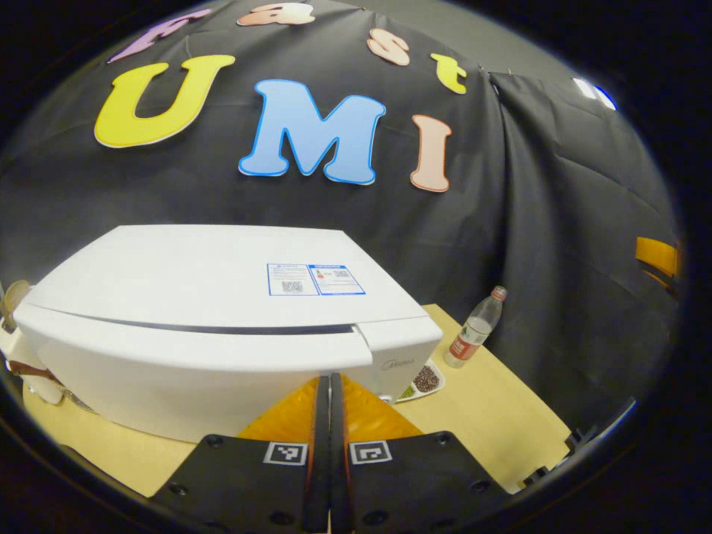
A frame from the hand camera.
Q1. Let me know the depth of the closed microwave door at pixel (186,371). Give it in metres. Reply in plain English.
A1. Looking through the camera, the closed microwave door at pixel (186,371) is about 0.106m away.

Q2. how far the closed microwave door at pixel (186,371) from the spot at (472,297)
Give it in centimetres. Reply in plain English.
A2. Straight-line distance, the closed microwave door at pixel (186,371) to the spot at (472,297): 108.4cm.

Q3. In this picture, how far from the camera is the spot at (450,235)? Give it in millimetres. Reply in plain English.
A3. The spot at (450,235) has a depth from the camera of 813mm.

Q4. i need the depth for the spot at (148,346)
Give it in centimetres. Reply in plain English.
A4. The spot at (148,346) is at a depth of 10.0cm.

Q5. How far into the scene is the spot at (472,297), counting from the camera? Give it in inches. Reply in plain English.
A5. The spot at (472,297) appears at a camera distance of 38.6in.

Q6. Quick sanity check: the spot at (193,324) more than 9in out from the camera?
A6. No

